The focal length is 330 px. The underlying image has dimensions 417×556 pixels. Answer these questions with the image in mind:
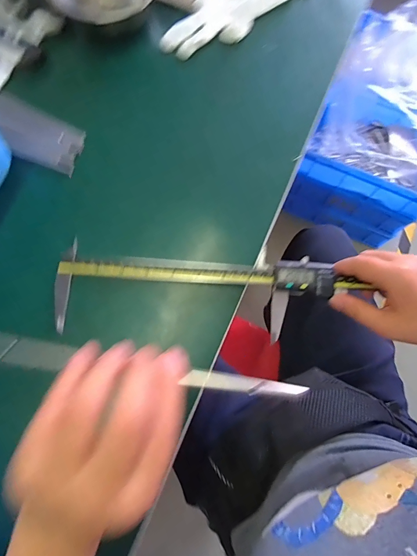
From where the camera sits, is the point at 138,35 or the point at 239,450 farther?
the point at 138,35

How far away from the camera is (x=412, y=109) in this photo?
811 millimetres

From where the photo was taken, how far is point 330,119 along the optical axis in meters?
0.887

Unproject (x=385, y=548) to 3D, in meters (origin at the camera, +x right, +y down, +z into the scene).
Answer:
(0.104, 0.159, 0.187)

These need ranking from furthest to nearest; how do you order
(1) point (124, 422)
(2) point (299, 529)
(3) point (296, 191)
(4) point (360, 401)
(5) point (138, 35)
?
(3) point (296, 191)
(5) point (138, 35)
(4) point (360, 401)
(2) point (299, 529)
(1) point (124, 422)

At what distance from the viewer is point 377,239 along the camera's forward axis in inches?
40.51

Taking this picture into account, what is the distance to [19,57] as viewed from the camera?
1.311ft

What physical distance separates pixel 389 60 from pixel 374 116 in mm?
318

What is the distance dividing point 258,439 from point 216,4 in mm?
533

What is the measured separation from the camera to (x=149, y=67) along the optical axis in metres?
0.432

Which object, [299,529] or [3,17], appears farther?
[3,17]

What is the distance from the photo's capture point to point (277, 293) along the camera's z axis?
319 mm

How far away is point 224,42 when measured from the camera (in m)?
0.417

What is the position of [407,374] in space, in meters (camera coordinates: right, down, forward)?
(0.305, 0.148, 0.490)

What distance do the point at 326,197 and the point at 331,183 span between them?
0.050 metres

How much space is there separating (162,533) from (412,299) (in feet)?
2.813

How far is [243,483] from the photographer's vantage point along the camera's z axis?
0.390m

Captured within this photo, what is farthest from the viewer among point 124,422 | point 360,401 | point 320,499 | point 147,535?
point 147,535

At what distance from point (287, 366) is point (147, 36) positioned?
1.810ft

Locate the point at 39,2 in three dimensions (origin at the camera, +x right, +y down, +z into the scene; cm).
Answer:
(-21.0, -34.3, 41.9)

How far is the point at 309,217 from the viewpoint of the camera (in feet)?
3.494

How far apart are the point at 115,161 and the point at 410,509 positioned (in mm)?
448

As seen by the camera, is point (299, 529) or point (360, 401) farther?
point (360, 401)
